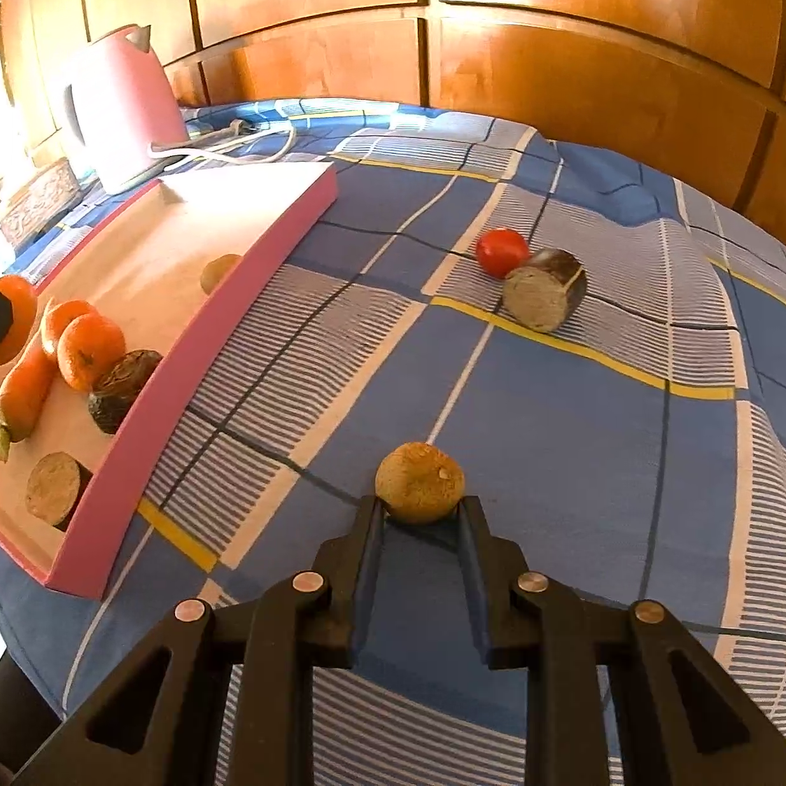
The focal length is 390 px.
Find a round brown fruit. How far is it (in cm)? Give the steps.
Position in the image: (421, 481)
Edges: (396, 448), (442, 519)
Apparent size = sqrt((442 - 396)^2 + (519 - 448)^2) = 85 px
Physical size: about 2.6 cm
Distance = focal length * physical size / apparent size = 390 * 2.6 / 85 = 11.9 cm
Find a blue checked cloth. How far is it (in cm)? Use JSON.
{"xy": [587, 417], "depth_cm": 15.2}
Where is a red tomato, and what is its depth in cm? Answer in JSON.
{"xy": [501, 252], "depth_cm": 19.3}
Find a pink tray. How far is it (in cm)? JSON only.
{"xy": [275, 245], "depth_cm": 19.7}
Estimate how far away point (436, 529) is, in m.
0.124
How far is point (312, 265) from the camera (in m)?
0.213
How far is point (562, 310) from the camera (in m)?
0.165
